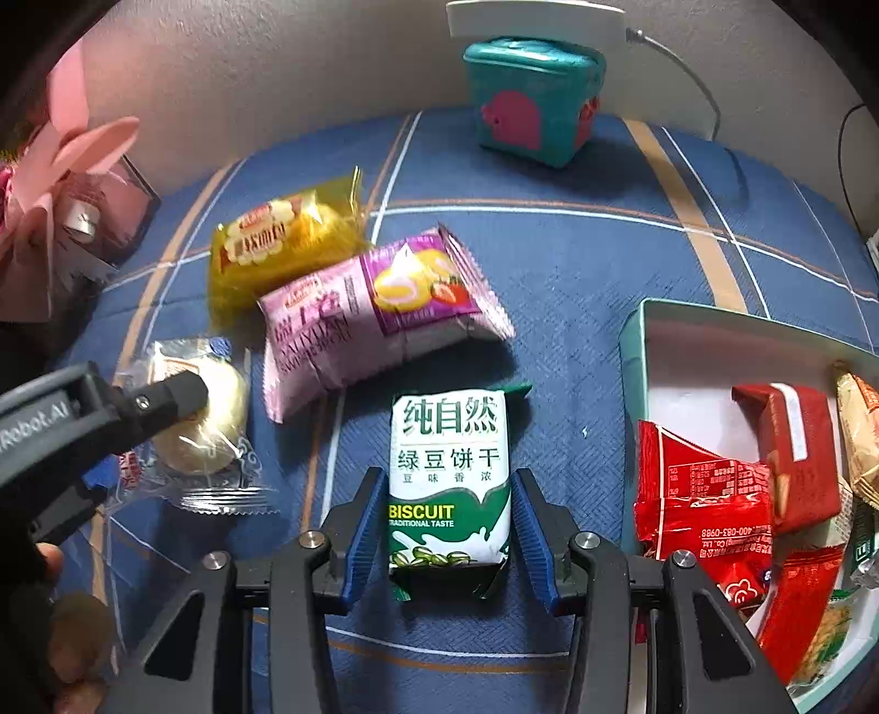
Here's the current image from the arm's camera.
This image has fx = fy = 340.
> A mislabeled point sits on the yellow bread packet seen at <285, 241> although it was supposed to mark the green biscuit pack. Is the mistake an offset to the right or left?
Left.
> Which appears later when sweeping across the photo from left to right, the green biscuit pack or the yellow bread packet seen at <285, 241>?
The green biscuit pack.
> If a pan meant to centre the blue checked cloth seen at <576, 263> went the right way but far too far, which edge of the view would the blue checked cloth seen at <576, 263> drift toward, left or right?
Left.
